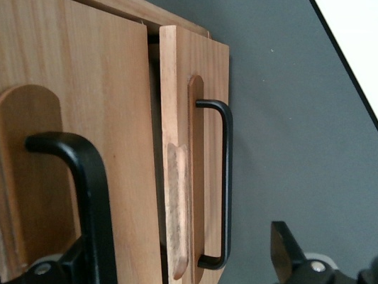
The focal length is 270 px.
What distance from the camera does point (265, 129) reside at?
1.161ft

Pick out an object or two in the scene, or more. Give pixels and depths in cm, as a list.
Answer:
- long thin black handle (81,197): 11.4 cm

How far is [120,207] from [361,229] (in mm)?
307

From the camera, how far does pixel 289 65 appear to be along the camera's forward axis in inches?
12.75

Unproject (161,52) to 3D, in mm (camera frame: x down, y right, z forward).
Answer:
(-70, -21, 211)

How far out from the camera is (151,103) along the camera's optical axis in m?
0.226

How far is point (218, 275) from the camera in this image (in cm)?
36.2

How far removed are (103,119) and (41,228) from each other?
7.0cm

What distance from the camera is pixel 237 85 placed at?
0.355 m

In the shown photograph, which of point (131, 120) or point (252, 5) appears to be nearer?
point (131, 120)

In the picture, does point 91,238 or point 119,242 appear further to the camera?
point 119,242

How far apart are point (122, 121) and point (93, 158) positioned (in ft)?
0.244

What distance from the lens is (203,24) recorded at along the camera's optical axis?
354mm

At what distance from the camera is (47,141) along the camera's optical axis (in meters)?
0.116

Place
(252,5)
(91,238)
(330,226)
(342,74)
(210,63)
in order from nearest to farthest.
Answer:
(91,238)
(210,63)
(342,74)
(252,5)
(330,226)

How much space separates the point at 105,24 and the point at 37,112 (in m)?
0.075

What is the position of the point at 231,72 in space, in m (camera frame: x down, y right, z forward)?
(-0.092, 0.056, 0.354)

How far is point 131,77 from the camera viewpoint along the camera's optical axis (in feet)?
0.644
